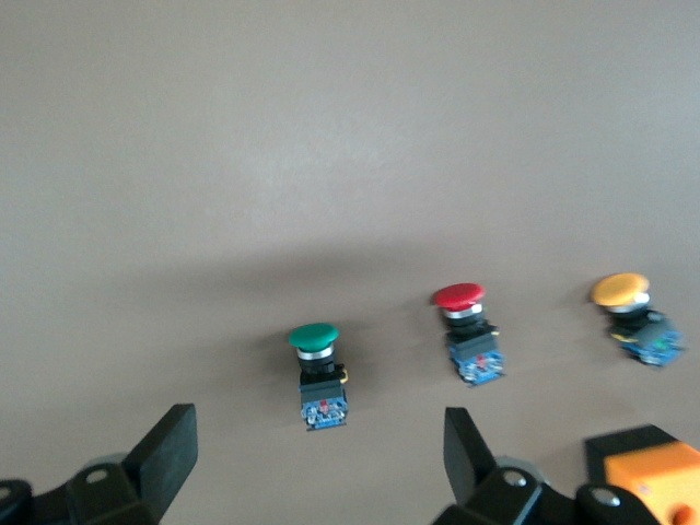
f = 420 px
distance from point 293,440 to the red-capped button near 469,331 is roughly 17.7 centimeters
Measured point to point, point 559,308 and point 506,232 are 8.5 centimeters apart.
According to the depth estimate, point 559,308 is 37.0 centimeters from the camera.
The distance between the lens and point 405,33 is 32.9 centimeters.
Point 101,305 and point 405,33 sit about 32.3 centimeters from each other.
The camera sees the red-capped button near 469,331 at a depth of 33.8 centimeters.
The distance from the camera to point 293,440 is 36.5 centimeters.
